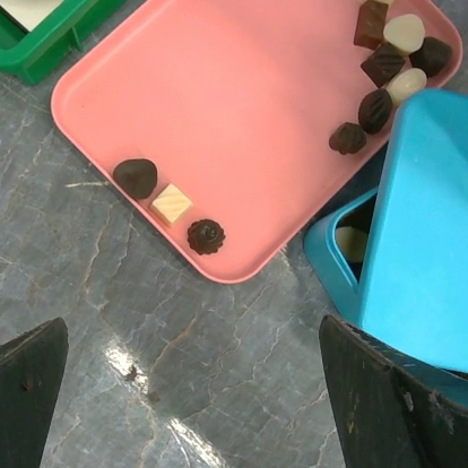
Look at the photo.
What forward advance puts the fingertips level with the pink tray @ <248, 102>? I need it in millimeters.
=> 267 millimeters
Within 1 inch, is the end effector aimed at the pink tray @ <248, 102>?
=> No
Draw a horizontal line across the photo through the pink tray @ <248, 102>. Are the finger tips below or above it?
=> Below
